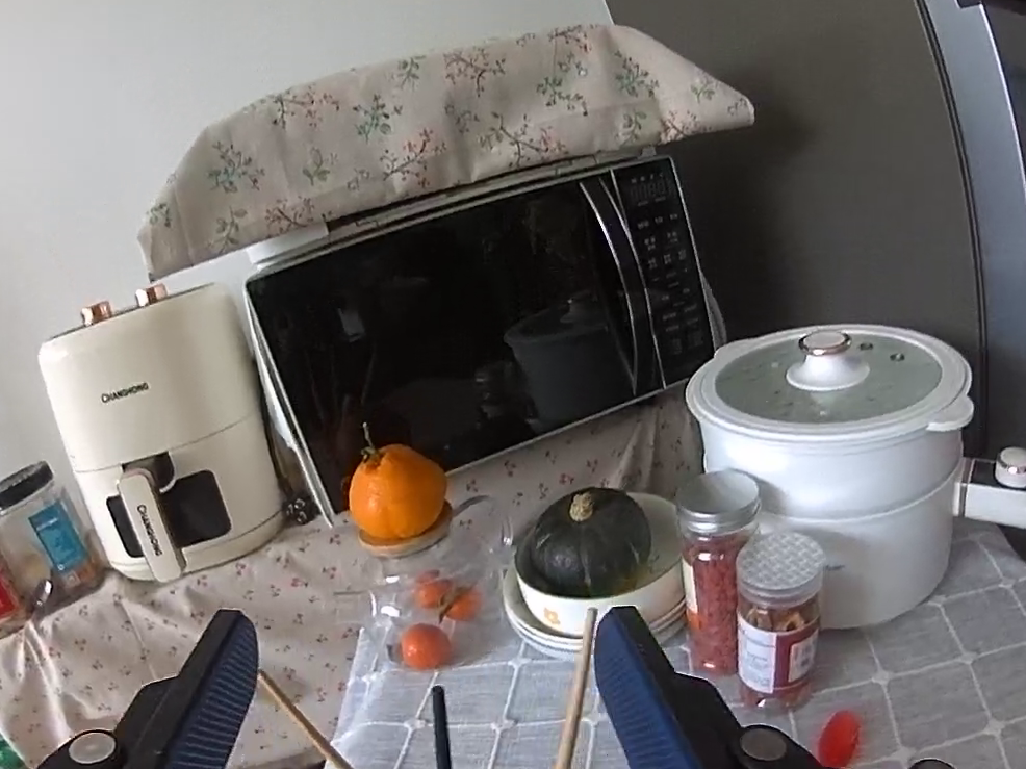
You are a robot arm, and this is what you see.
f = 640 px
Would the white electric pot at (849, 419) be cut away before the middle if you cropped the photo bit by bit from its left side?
No
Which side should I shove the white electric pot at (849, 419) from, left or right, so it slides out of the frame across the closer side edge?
Left
